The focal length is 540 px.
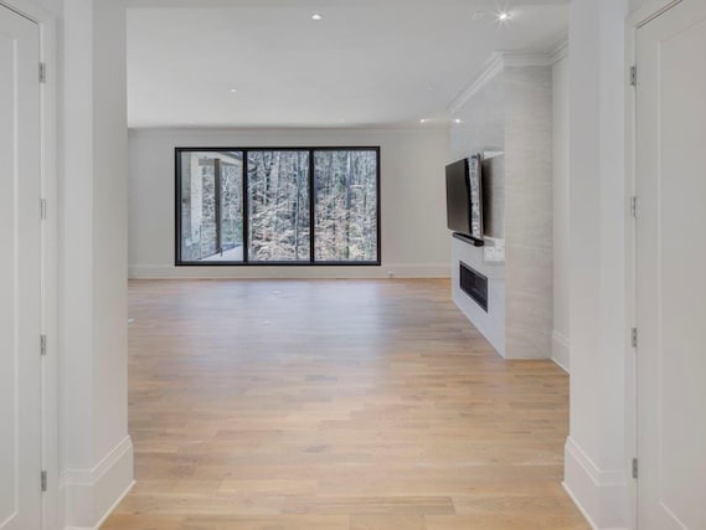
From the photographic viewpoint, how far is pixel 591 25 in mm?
2326

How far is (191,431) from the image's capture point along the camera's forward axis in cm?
333

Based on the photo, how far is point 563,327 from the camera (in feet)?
16.1

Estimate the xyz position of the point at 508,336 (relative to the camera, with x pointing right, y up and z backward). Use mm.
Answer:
(1476, -686, -5190)

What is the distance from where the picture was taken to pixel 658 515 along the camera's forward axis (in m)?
2.09

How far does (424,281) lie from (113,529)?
346 inches

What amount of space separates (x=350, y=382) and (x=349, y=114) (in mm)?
5775

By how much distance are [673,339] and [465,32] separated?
11.5ft

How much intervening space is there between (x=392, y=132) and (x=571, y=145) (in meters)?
8.50

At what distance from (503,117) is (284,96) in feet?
10.9

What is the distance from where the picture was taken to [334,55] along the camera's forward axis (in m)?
5.33

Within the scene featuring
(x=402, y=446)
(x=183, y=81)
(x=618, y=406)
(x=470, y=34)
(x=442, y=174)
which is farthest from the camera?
(x=442, y=174)

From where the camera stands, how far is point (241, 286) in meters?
9.93

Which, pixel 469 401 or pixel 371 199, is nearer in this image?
pixel 469 401

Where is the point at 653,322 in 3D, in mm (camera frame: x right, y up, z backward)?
(1143, -217, -2092)

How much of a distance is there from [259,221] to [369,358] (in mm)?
6533

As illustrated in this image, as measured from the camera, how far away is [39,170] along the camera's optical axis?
2070 millimetres

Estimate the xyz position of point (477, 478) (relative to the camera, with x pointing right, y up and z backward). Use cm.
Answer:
(63, -108, -275)

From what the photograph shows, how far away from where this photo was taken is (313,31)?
182 inches

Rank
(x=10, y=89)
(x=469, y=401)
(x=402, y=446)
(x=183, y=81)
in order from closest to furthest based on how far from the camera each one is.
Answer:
(x=10, y=89) → (x=402, y=446) → (x=469, y=401) → (x=183, y=81)

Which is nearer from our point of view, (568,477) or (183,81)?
(568,477)

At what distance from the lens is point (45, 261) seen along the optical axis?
2.12 metres

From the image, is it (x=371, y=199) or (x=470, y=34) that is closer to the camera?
(x=470, y=34)
